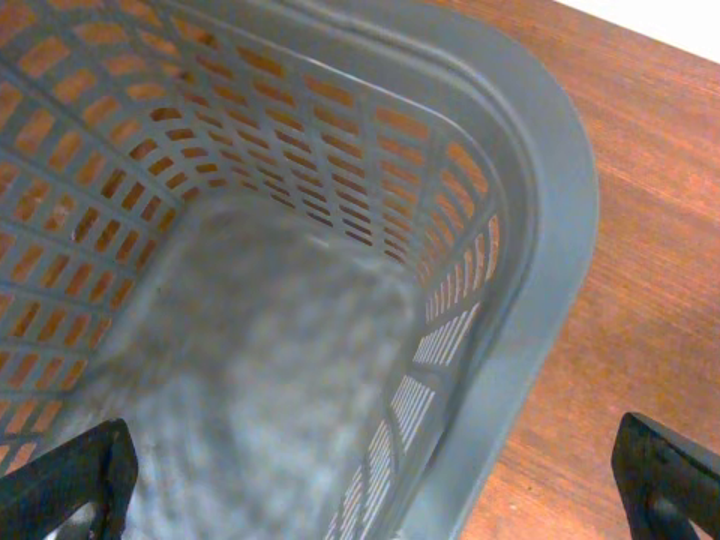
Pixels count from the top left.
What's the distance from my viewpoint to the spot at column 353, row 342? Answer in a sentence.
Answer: The camera is 395 mm from the spot at column 353, row 342.
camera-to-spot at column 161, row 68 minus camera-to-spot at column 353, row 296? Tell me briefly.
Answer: Around -119 mm, I think.
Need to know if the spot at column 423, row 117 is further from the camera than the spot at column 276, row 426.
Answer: No.
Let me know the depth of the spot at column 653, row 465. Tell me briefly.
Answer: Roughly 77 mm from the viewpoint.
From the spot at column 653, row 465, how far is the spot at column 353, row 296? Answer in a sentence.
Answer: I get 331 mm.
